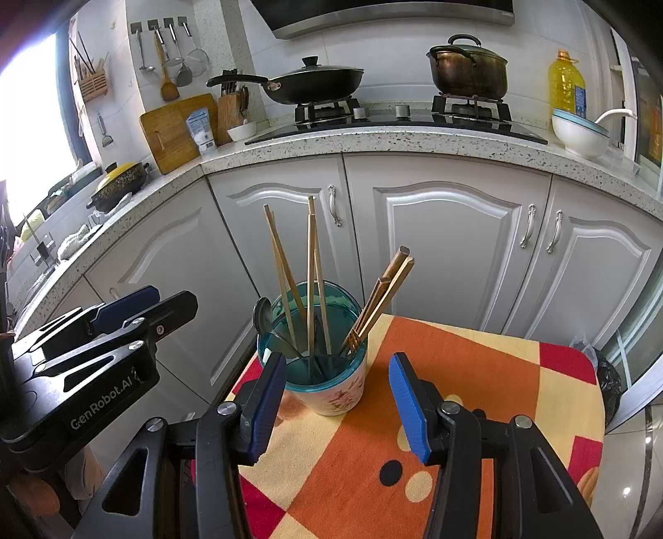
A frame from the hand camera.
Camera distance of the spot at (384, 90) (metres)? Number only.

0.748

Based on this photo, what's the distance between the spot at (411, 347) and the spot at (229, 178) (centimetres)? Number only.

64.0

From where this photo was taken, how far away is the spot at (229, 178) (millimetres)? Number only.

632

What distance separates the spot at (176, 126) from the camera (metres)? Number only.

0.690

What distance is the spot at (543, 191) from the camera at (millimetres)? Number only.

348

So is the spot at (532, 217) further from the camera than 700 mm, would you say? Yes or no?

no

